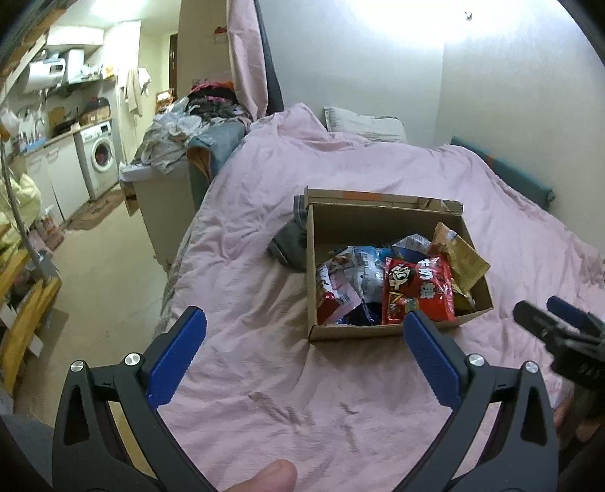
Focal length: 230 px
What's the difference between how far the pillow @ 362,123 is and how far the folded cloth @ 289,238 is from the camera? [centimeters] 101.7
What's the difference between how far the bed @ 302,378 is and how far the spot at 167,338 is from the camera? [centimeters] 17.9
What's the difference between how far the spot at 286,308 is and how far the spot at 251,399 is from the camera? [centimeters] 12.4
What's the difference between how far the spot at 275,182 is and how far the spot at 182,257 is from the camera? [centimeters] 23.9
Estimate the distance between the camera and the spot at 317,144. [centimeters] 99.2
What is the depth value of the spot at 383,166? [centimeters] 91.3
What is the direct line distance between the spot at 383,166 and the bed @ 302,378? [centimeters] 88.9
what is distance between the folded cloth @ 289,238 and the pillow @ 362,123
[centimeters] 139.0
